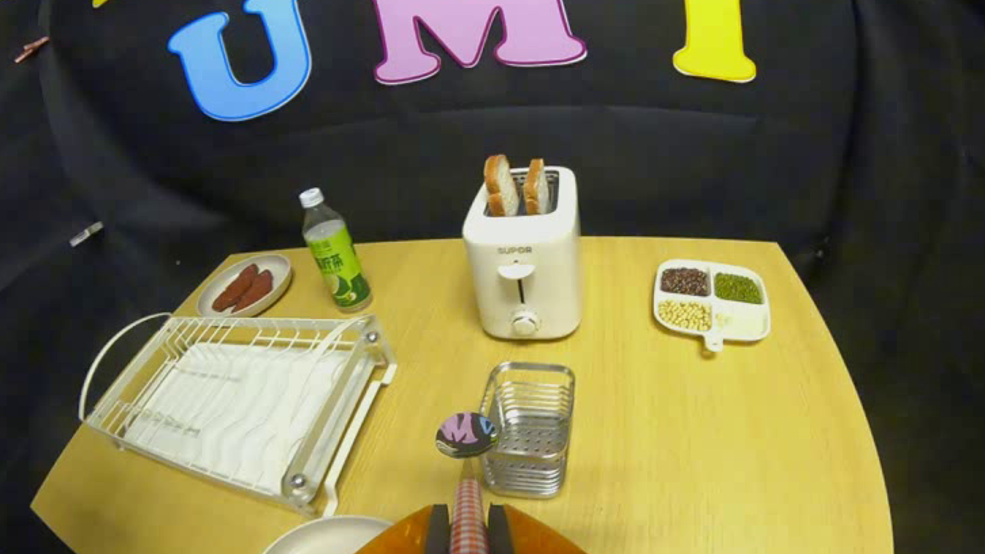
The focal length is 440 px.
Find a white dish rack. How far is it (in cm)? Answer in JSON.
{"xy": [236, 402], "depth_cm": 51.1}
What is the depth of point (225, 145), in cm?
73.4
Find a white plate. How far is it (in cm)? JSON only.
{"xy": [273, 262], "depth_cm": 79.4}
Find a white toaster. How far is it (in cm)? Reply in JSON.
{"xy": [525, 249], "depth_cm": 44.8}
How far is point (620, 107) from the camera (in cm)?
61.2
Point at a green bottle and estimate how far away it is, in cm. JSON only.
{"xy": [327, 228], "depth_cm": 56.1}
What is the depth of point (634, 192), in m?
0.727
